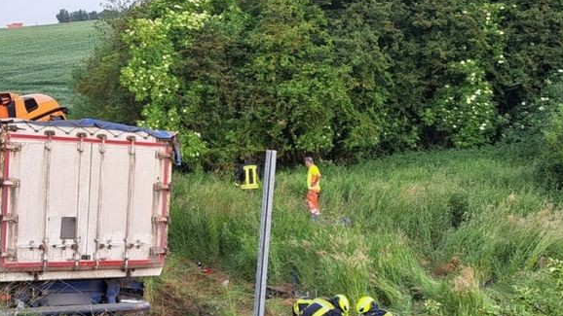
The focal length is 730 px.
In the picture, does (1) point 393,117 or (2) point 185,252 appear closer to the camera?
(2) point 185,252

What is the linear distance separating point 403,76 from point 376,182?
6092mm

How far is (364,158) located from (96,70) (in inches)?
311

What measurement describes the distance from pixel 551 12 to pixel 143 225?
51.0ft

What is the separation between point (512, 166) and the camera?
16.8 meters

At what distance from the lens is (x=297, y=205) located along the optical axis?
1418 centimetres

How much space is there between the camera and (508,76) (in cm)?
2118

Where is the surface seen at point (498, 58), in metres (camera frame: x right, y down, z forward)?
(5.85, -2.67, 20.69)

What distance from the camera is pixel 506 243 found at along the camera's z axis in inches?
434

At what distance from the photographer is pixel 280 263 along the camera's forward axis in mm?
11452

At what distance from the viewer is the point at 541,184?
14.8 m

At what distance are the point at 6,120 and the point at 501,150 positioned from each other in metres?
14.2

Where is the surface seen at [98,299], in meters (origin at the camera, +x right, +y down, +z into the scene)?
(-2.33, 1.81, 9.08)

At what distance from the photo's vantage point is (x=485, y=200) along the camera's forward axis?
1326 centimetres

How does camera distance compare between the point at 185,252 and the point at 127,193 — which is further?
the point at 185,252

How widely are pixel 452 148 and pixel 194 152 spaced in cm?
798

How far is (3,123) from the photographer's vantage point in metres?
8.00

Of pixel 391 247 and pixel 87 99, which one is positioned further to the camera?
pixel 87 99

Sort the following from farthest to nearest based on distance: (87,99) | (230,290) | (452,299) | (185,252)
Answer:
(87,99)
(185,252)
(230,290)
(452,299)

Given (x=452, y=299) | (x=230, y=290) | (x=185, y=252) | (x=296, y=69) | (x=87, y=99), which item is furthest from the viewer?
(x=87, y=99)

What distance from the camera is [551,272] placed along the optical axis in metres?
3.70

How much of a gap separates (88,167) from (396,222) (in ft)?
20.5

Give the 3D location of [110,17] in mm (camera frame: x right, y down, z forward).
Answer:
(-5138, -4195, 21932)
